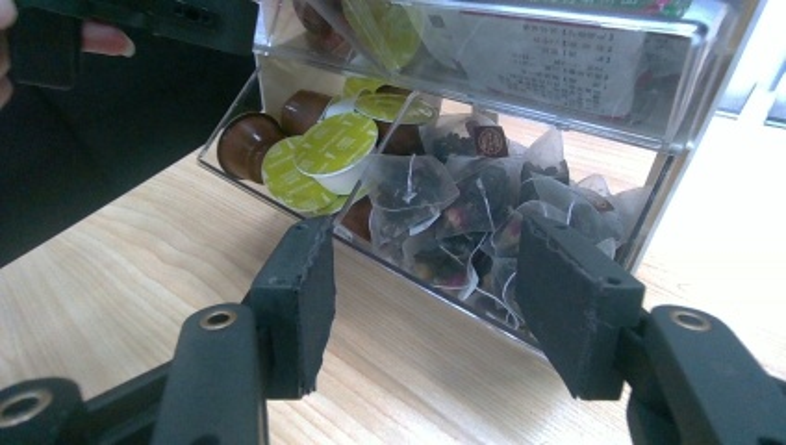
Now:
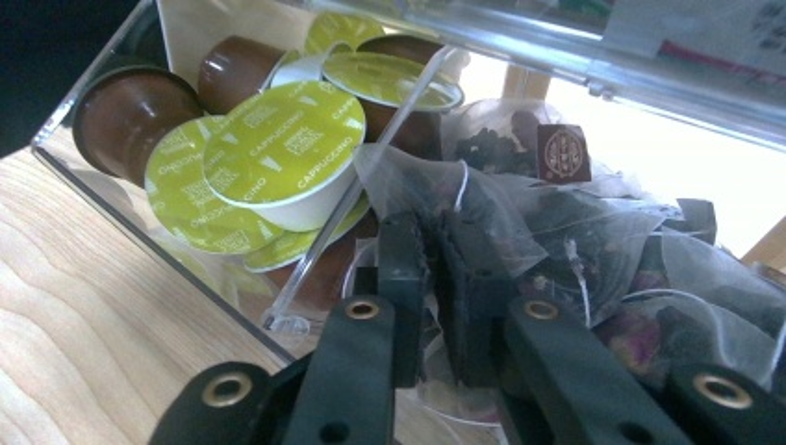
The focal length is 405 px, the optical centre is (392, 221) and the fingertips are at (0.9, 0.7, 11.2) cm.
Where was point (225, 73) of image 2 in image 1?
[297, 112]
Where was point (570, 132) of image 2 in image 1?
[493, 129]
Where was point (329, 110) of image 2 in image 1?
[358, 127]
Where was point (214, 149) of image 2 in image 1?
[299, 151]
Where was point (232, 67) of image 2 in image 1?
[301, 108]
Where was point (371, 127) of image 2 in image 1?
[381, 134]
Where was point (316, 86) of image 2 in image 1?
[351, 115]
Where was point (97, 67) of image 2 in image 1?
[228, 115]
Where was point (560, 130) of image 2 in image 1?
[487, 129]
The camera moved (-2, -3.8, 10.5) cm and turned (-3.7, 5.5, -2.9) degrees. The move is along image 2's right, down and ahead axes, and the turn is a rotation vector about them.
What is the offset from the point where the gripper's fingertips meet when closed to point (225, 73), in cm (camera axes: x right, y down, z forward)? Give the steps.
In image 1: (297, 112)
Lens distortion: small
With the camera's turn undone = (297, 112) rotated by (3.7, -5.5, 2.9) degrees = (259, 74)
Disparity in x = 259 - 225 = 34 px
Pixels from centre = 259 - 392 = -133 px
Depth = (focal length * move right - pixels from centre * move ahead) / disparity = (405 * (-2) - (-133) * 10.5) / 34 = (-810 - (-1396.5)) / 34 = 586.5 / 34 = 17.2 cm
Right of the camera = (x - centre x) * depth / focal length = (225 - 392) * 17.2 / 405 = -7.1 cm
Down from the camera = (y - centre y) * depth / focal length = (73 - 221) * 17.2 / 405 = -6.3 cm
From the fingertips = (right, down, depth) - fingertips = (-7.1, -6.3, 17.2) - (0.9, 0.7, 11.2) = (-8.0, -7.0, 6.0) cm
If I closed now, would that point be between the fingertips? no
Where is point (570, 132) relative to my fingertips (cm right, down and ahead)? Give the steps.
In image 1: (493, 129)
Lens distortion: small
With the camera's turn undone = (493, 129) rotated by (3.7, -5.5, 2.9) degrees = (459, 107)
Disparity in x = 459 - 570 = -111 px
Pixels from centre = 459 - 392 = 67 px
Depth = (focal length * move right - pixels from centre * move ahead) / disparity = (405 * (-2) - 67 * 10.5) / (-111) = (-810 - 703.5) / (-111) = -1513.5 / (-111) = 13.6 cm
Right of the camera = (x - centre x) * depth / focal length = (570 - 392) * 13.6 / 405 = 6.0 cm
Down from the camera = (y - centre y) * depth / focal length = (132 - 221) * 13.6 / 405 = -3.0 cm
From the fingertips = (right, down, depth) - fingertips = (6.0, -3.0, 13.6) - (0.9, 0.7, 11.2) = (5.1, -3.7, 2.4) cm
If I closed now, would that point be between the fingertips? no
